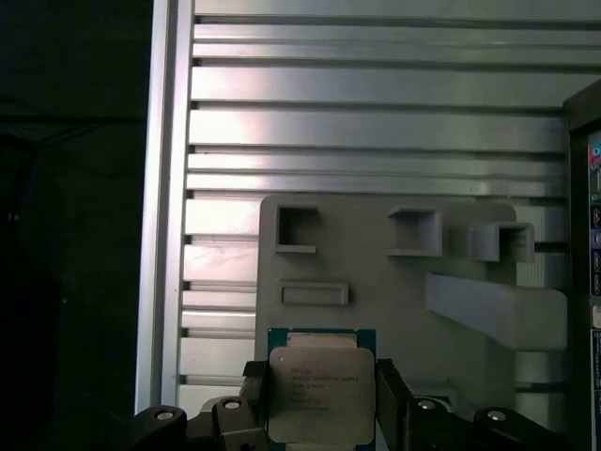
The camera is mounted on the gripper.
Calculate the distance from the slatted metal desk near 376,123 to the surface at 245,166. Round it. The distance is about 12 cm.
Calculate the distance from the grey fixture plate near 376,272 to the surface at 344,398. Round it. The distance is about 17 cm.
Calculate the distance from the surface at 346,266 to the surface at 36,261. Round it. The distance is about 124 cm.
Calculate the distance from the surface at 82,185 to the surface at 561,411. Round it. The distance is about 131 cm.
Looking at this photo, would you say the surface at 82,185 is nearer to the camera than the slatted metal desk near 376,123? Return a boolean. false
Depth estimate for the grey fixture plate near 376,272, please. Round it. Somewhere near 31 cm.
